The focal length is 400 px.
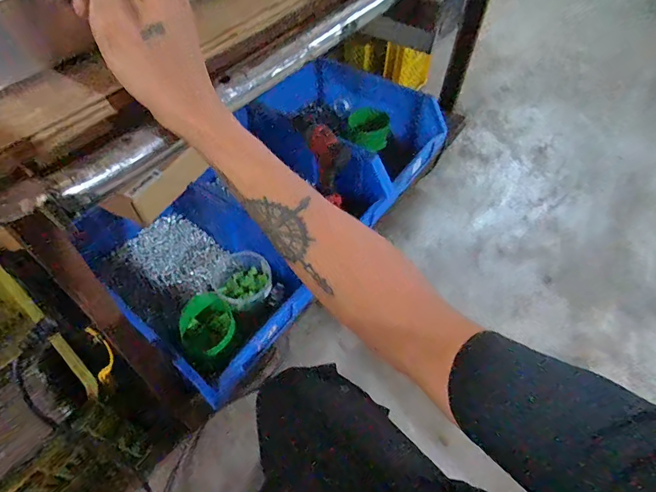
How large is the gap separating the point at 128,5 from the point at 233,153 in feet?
0.339

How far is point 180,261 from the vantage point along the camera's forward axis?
867 mm

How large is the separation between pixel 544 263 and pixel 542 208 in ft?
0.668

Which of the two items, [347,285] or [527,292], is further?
[527,292]

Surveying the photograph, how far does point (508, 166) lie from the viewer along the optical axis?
1.319 metres

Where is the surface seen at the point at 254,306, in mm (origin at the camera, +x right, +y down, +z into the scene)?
(-149, 122, 791)

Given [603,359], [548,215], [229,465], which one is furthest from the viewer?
[548,215]

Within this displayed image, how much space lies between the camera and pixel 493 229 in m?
1.165

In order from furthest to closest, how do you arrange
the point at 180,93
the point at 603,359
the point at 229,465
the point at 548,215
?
1. the point at 548,215
2. the point at 603,359
3. the point at 229,465
4. the point at 180,93

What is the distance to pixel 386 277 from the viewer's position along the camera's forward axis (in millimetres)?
313

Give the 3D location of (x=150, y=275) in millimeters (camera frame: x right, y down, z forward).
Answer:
(-380, 64, 827)

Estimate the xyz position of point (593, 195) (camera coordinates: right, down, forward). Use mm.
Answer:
(832, -158, 1313)

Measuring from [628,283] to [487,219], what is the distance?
14.53 inches

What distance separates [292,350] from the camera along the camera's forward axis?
956 millimetres

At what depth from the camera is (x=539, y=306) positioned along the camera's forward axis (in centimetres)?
104.7

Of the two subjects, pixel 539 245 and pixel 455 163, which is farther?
pixel 455 163

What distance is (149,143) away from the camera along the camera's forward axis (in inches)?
11.51

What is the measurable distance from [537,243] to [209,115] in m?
1.119

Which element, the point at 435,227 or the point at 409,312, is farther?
the point at 435,227

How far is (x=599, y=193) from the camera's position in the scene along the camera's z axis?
51.87 inches

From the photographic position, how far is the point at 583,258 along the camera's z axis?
1.130 meters

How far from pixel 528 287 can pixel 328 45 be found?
89.6cm

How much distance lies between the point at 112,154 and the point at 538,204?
48.93 inches
